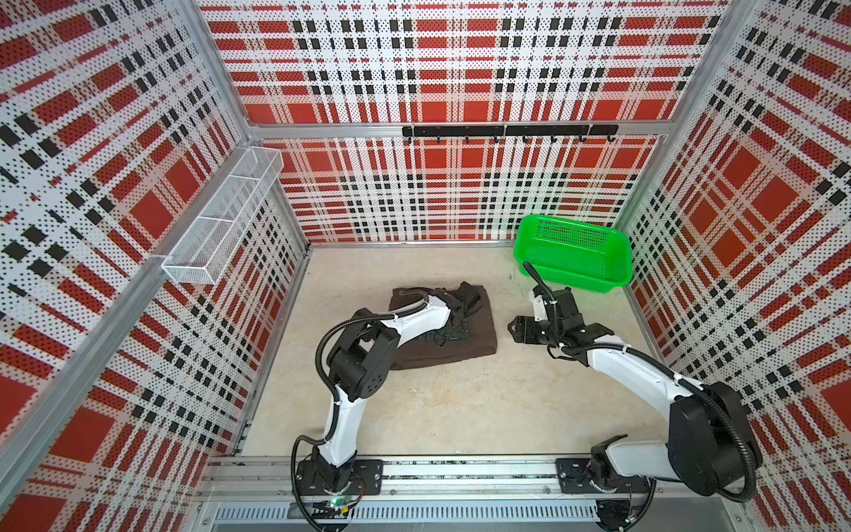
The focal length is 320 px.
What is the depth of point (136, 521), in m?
0.592
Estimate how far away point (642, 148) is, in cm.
99.1
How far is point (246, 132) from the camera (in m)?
0.910
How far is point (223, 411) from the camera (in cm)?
83.0
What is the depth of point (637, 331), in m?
1.003
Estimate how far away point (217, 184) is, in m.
0.789
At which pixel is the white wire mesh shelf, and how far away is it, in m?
(202, 254), 0.702 m
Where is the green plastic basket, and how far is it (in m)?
(588, 255), 1.195 m
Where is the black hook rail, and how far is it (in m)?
(466, 131), 0.908 m
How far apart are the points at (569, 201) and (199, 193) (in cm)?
110.0
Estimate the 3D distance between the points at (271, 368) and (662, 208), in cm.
126.3
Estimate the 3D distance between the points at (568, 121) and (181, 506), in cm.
132.7
